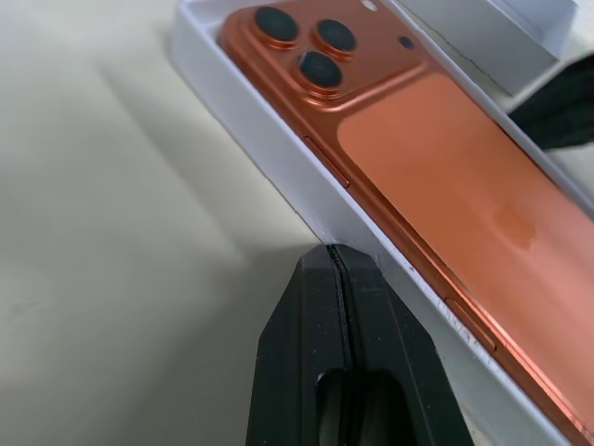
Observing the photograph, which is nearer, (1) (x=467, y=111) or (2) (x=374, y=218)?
(2) (x=374, y=218)

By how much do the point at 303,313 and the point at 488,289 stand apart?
53 millimetres

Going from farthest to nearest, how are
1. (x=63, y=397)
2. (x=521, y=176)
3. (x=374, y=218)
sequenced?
(x=521, y=176)
(x=374, y=218)
(x=63, y=397)

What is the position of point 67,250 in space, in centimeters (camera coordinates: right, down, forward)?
(-5.1, 0.6, 8.1)

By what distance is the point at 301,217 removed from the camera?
0.10 meters

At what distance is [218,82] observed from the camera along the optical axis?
100 millimetres

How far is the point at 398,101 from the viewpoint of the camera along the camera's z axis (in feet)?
0.36

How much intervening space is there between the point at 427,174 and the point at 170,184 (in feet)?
0.23

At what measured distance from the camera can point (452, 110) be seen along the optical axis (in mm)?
119

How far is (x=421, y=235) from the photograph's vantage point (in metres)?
0.09

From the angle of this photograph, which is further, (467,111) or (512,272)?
(467,111)

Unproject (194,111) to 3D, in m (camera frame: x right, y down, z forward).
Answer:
(-0.030, -0.033, 0.108)

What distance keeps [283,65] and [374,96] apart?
0.091 ft

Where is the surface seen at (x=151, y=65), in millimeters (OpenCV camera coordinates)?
(-45, -49, 113)

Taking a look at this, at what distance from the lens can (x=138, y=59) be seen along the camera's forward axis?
11.2 cm

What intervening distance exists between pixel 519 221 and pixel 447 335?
44 millimetres

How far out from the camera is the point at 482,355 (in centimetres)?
8.5

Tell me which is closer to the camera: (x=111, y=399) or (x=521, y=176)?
(x=111, y=399)

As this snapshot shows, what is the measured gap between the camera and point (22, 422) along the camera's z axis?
6.6cm

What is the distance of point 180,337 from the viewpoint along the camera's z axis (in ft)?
0.27

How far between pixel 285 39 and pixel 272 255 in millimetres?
58

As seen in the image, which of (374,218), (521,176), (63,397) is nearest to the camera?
(63,397)

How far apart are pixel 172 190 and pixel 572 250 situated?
118mm
